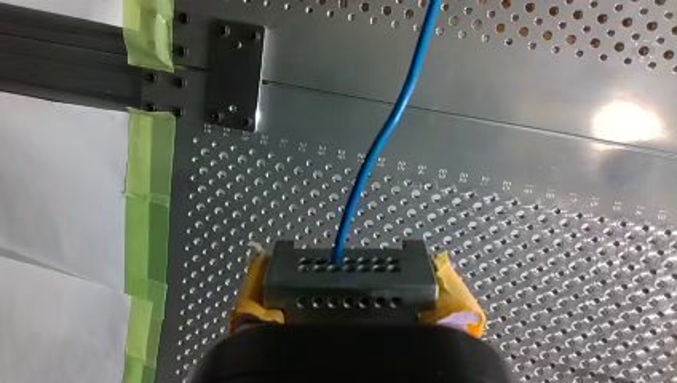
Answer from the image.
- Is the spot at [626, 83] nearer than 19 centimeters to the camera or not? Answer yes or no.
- No
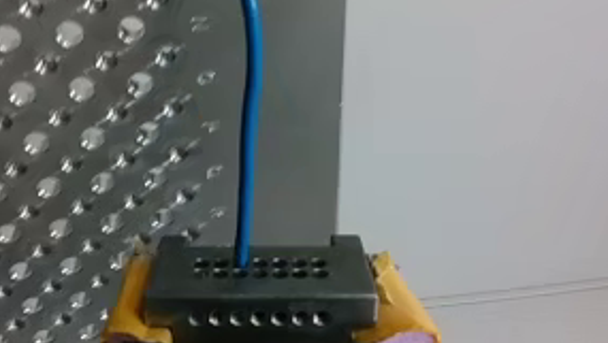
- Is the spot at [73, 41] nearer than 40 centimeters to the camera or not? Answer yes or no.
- Yes
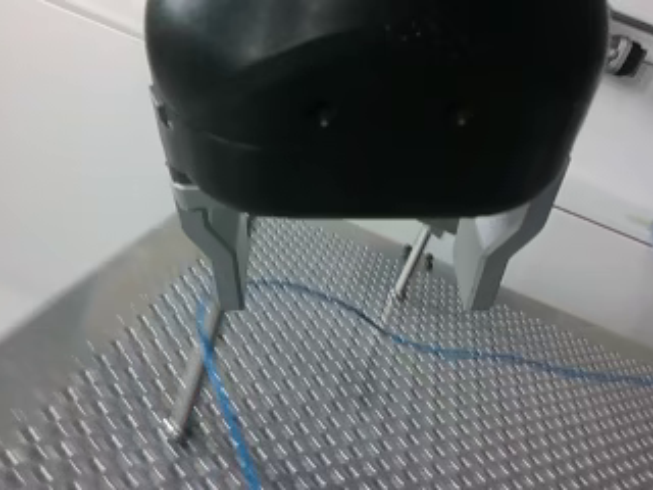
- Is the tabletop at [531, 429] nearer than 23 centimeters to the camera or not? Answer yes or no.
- No
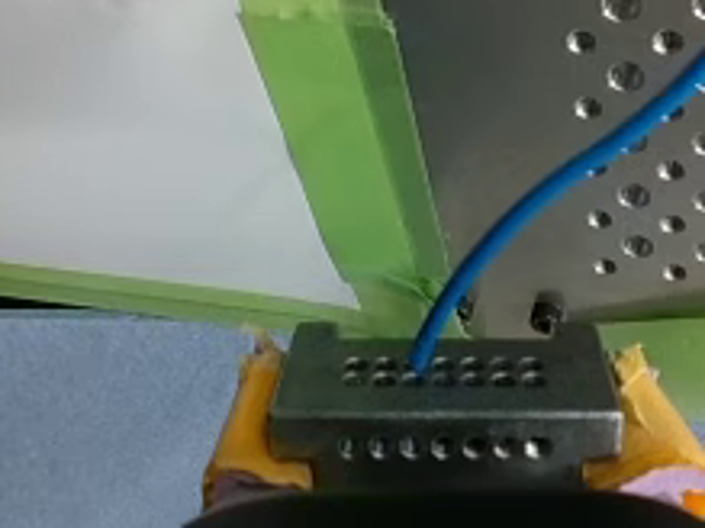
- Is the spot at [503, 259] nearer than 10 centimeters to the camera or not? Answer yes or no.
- No
